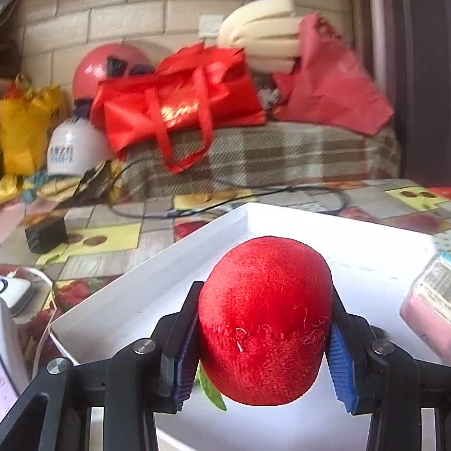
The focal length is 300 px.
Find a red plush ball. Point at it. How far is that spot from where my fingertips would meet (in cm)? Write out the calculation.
Where the fingertips would meet: at (260, 298), depth ≈ 13.1 cm
Red plush ball: at (266, 299), depth ≈ 8.7 cm
Ahead = object depth - fingertip depth = 8.7 - 13.1 = -4.4 cm
Right of the fingertips ≈ 0.2 cm
Down from the fingertips ≈ -1.1 cm
Total distance = √(ahead² + right² + down²) = √((-4.4)² + 0.2² + (-1.1)²) = 4.5 cm
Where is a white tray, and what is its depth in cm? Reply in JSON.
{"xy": [304, 449], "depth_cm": 13.3}
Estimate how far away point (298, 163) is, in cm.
72.7
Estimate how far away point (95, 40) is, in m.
0.757
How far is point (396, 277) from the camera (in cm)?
29.9
